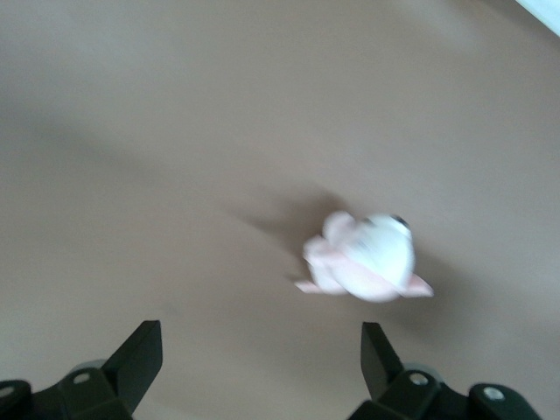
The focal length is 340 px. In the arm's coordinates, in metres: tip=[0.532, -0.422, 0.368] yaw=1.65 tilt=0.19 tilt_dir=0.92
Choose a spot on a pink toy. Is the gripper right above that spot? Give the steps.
Pink toy: pixel (362, 258)
Spot straight below the gripper: (241, 204)
Error right in the image ≈ 0.136 m
Error up in the image ≈ -0.044 m
Image right, in the arm's axes = (cos(yaw), sin(yaw)) = (cos(1.65), sin(1.65)) = (-0.079, 0.997)
Image up, in the arm's axes = (-sin(yaw), cos(yaw)) = (-0.997, -0.079)
Move = error right × image right + error up × image up = 0.136 × (-0.079, 0.997) + (-0.044) × (-0.997, -0.079) = (0.033, 0.139) m
Target = tip + move = (0.532, -0.422) + (0.033, 0.139) = (0.565, -0.283) m
Length of the move = √(0.033² + 0.139²) = 0.143 m
Lined up (within 0.02 m)? 0.143 ≥ 0.02, so no
